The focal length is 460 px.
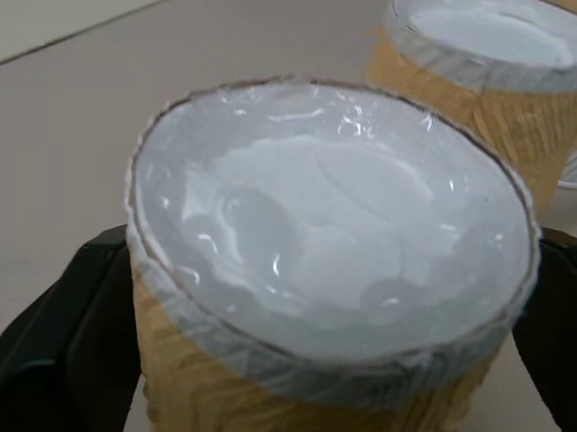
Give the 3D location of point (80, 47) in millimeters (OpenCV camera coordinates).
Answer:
(-115, -94, 247)

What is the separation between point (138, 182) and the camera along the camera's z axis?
6.3 centimetres

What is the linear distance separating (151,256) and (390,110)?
4.6 centimetres

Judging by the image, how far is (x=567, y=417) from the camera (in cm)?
7.2

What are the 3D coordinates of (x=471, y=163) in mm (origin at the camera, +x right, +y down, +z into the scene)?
(28, -8, 70)

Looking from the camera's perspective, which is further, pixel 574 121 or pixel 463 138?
pixel 574 121

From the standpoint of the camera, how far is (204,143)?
2.70 inches

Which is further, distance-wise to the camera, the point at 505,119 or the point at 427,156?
the point at 505,119

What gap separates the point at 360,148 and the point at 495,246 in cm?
2.5

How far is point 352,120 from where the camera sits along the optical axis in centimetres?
7.9

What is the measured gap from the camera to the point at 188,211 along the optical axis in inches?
2.39

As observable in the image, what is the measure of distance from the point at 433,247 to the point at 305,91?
0.04 metres

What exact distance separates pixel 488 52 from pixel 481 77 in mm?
14

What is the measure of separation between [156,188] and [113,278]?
0.65 inches

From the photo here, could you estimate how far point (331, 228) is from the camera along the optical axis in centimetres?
6.2

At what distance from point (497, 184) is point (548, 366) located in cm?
3.3

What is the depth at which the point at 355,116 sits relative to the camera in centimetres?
8.0

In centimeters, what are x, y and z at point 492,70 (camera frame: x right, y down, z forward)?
(4.2, -3.0, 9.2)

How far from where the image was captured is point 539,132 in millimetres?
99

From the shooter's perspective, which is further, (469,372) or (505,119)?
(505,119)

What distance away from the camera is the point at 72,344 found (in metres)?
0.06
